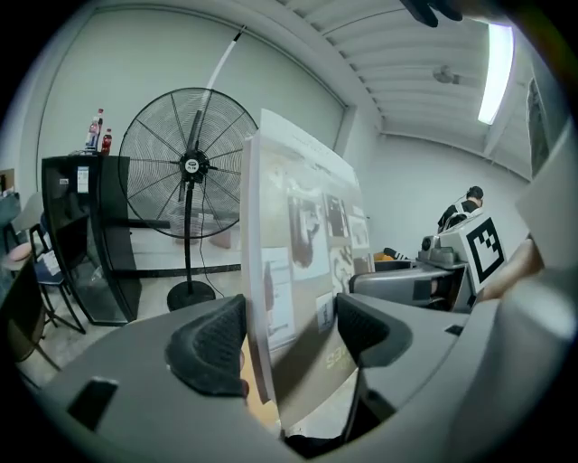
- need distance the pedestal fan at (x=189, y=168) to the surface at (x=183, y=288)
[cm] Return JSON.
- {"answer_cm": 96.7}
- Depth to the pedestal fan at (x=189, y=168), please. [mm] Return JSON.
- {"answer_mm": 554}
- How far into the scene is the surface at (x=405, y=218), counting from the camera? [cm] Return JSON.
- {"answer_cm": 175.3}
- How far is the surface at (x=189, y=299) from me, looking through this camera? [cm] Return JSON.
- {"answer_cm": 86.5}
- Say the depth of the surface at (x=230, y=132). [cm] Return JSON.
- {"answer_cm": 59.6}
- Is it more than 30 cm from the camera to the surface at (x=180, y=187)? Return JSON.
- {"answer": true}
